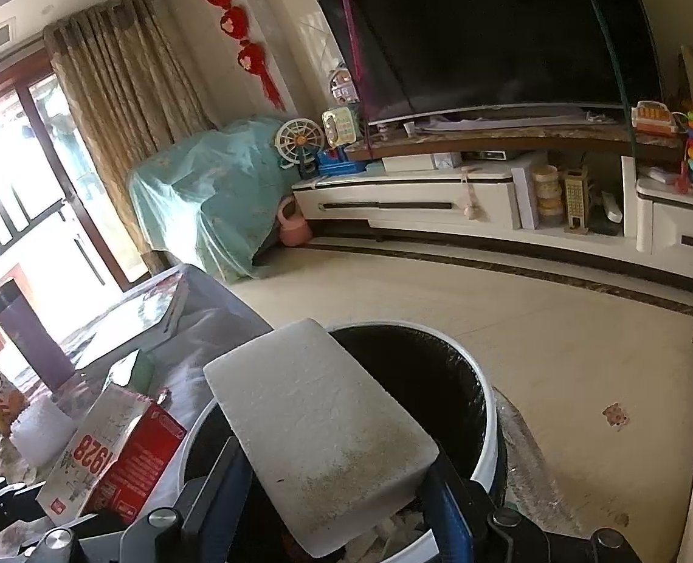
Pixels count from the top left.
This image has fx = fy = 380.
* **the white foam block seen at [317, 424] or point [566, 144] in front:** The white foam block seen at [317, 424]
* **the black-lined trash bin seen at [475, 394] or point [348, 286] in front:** The black-lined trash bin seen at [475, 394]
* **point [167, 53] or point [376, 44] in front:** Point [376, 44]
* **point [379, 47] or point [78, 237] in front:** Point [379, 47]
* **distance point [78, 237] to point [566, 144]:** 3.88 m
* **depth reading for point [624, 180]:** 0.86 m
